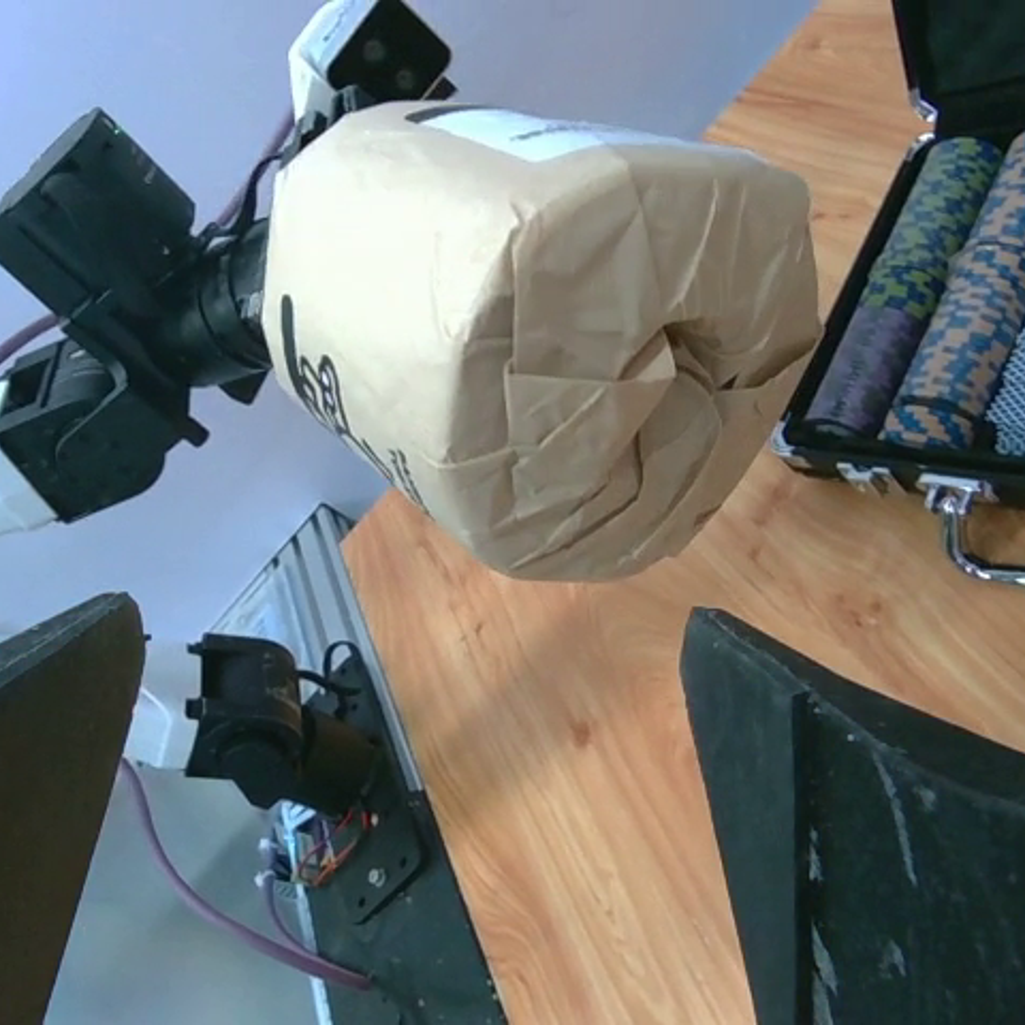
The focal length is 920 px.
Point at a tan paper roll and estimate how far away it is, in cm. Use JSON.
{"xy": [539, 308], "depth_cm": 17.5}
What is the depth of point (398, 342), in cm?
19.3
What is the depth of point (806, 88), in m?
0.660
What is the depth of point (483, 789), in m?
0.563
